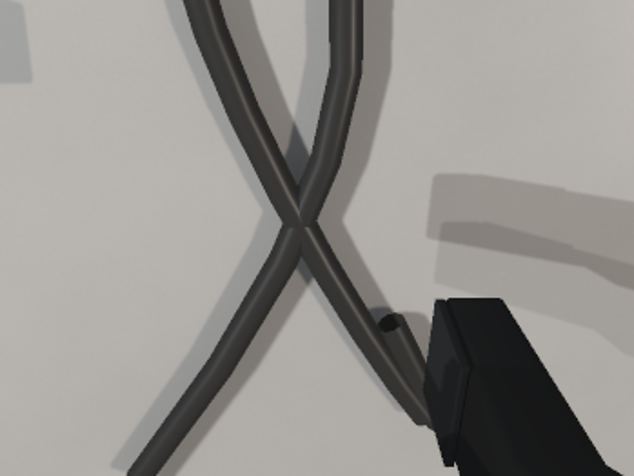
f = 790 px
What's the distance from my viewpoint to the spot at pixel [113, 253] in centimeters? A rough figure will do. 17 cm.
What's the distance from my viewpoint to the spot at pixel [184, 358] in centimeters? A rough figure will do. 19 cm.
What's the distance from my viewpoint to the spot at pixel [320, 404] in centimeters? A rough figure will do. 20 cm.
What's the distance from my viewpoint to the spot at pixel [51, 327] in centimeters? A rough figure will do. 18 cm.
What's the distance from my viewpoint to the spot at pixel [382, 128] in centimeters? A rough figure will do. 17 cm.
